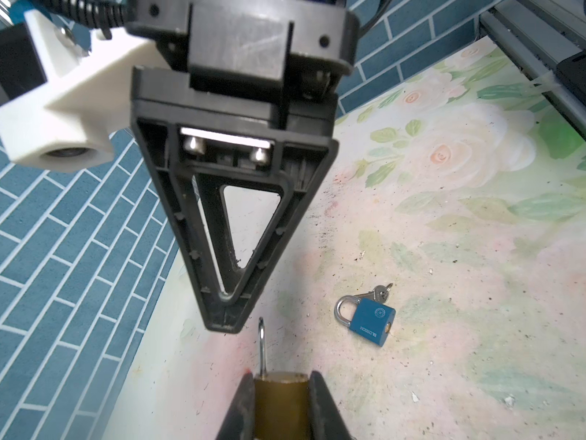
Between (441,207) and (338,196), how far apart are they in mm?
149

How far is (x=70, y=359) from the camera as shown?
41.6 centimetres

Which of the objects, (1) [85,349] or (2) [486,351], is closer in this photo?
(2) [486,351]

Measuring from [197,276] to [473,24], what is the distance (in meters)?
0.605

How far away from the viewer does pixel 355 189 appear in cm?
39.6

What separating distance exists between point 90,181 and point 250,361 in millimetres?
520

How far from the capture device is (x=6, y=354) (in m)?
0.353

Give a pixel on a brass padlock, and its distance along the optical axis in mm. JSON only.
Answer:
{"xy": [281, 400], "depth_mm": 81}

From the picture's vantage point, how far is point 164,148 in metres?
0.085

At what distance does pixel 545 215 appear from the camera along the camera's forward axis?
23.9 centimetres

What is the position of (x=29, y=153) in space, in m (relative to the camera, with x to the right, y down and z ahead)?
(-0.117, -0.028, 0.105)

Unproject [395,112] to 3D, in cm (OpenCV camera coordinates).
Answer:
(17.4, -17.0, 44.8)

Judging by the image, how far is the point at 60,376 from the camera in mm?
397

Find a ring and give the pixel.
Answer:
(382, 292)

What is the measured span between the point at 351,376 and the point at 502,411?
11.6 cm

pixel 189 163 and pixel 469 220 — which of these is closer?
pixel 189 163

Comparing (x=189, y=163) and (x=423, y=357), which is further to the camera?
(x=423, y=357)

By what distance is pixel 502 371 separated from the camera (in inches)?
7.53

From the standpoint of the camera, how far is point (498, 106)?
0.339 m
